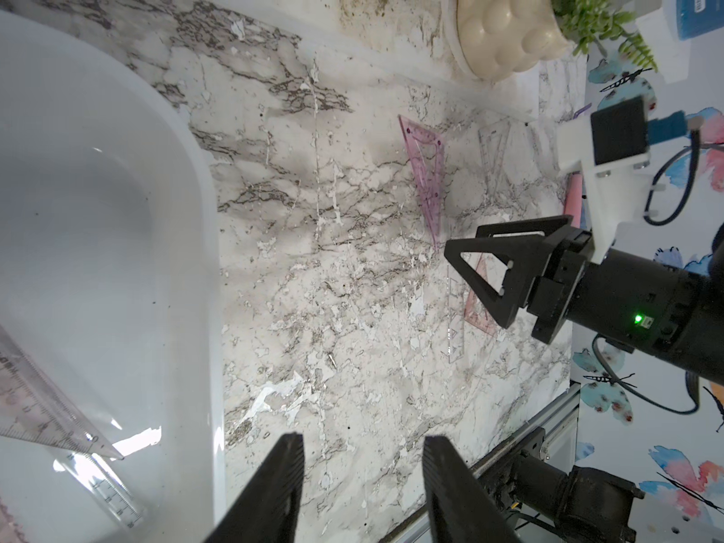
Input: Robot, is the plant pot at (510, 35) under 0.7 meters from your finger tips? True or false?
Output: true
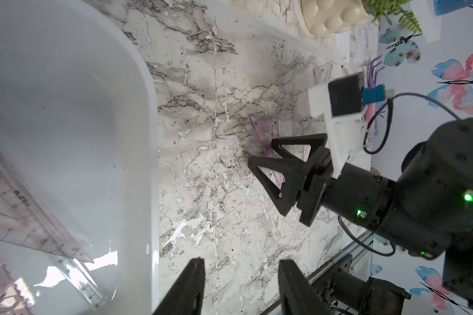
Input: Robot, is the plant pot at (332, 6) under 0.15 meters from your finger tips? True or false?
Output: false
